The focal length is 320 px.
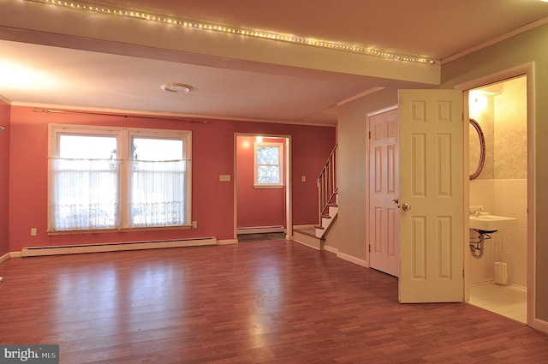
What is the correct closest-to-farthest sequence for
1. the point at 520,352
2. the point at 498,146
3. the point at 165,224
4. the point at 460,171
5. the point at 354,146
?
the point at 520,352, the point at 460,171, the point at 498,146, the point at 354,146, the point at 165,224

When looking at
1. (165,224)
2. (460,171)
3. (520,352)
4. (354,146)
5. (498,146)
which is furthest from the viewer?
(165,224)

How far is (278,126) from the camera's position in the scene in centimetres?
691

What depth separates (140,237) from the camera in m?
5.93

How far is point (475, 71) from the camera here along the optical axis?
3096 millimetres

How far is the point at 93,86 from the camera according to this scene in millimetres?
4344

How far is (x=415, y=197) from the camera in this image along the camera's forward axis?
320 centimetres

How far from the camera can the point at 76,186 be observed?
217 inches

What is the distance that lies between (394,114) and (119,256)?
4.74 meters

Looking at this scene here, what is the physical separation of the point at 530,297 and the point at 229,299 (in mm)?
2676

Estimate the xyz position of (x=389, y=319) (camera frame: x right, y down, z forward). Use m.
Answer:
(1.01, 1.20, 2.83)

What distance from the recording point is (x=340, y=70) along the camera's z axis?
121 inches

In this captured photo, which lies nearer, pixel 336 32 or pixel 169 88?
pixel 336 32

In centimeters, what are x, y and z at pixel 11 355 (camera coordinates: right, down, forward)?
(-182, 120, 224)

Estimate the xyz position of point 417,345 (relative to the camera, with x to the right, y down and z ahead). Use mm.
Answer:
(1045, 1192, 2355)

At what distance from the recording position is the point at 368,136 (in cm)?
461

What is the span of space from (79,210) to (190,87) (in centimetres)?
303

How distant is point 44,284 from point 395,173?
4439 millimetres

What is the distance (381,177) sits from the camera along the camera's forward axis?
4371 millimetres

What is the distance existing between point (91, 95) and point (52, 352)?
3.77 meters

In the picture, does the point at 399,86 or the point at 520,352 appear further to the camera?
the point at 399,86

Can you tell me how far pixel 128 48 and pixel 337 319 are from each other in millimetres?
2807
